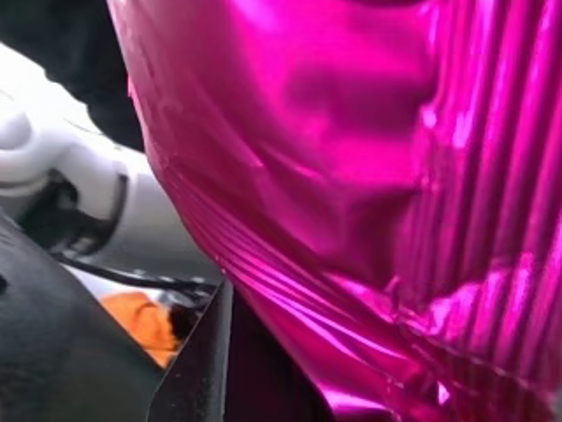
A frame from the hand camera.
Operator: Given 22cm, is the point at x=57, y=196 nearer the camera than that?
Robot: Nope
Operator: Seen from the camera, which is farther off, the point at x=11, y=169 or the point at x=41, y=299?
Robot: The point at x=11, y=169, by depth.
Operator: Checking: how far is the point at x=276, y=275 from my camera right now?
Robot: About 6.2cm.
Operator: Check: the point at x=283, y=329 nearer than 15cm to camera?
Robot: Yep
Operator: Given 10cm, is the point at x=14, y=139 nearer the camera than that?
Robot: Nope
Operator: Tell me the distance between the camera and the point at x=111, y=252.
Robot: Depth: 33.3cm.
